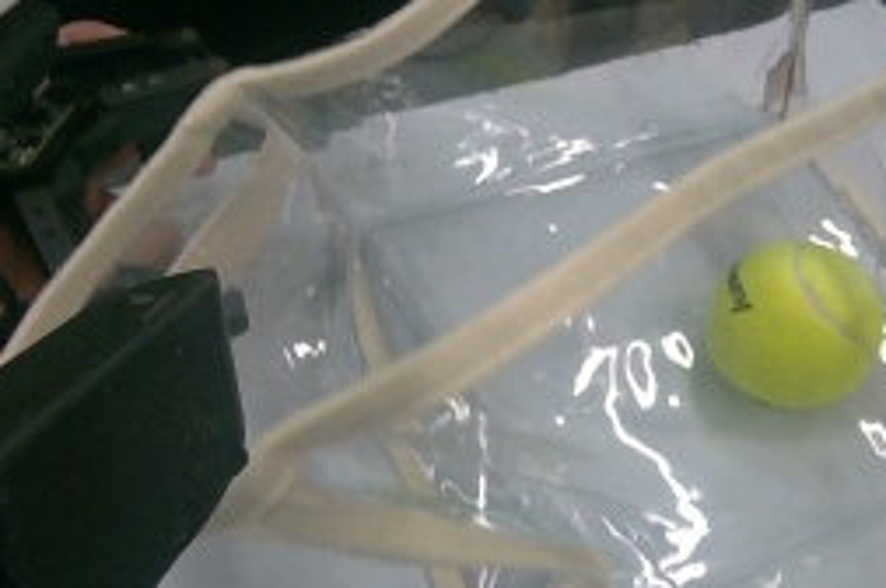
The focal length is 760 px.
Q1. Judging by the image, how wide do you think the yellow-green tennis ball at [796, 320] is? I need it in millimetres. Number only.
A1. 66

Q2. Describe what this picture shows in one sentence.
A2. A yellow-green tennis ball is seen with a clear plastic bag or pouch edged in beige trim, over a pale surface, with a dark boxy object at the lower left.

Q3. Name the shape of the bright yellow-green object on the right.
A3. Round, like a sphere.

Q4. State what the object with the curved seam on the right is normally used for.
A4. It is normally used for playing tennis.

